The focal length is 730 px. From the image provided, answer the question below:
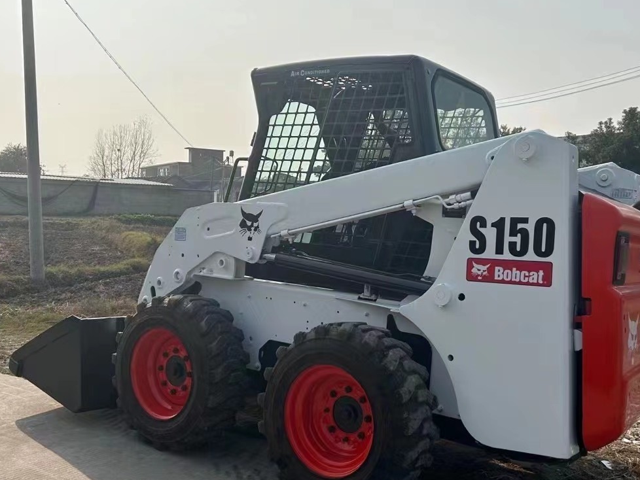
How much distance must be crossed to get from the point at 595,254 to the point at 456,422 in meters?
1.25

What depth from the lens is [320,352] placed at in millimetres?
3941

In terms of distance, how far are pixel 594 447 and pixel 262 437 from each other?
2.57 m

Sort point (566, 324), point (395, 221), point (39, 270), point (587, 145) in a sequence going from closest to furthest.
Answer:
point (566, 324), point (395, 221), point (39, 270), point (587, 145)

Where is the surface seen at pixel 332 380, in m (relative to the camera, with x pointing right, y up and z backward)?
(0.07, -0.79, -4.06)

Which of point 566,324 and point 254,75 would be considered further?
point 254,75

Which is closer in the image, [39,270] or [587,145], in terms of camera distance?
[39,270]

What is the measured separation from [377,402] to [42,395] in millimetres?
3638

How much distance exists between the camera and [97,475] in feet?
14.7

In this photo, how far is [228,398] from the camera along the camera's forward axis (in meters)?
4.61

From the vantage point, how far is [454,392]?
12.8ft

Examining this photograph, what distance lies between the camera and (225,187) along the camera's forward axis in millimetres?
5620

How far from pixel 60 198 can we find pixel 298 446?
90.6 feet

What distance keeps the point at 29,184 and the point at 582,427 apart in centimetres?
1131

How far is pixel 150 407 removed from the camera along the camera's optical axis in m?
5.08

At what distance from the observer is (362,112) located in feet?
15.8

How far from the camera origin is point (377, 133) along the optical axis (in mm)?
4755

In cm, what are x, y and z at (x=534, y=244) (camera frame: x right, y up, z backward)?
(106, -2, -357)

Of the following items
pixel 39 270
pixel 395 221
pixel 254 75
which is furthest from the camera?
pixel 39 270

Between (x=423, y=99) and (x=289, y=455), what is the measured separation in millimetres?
2300

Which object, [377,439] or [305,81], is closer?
[377,439]

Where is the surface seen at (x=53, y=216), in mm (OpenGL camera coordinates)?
(-10191, 910, -28217)

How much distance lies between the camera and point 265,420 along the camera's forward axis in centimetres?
417
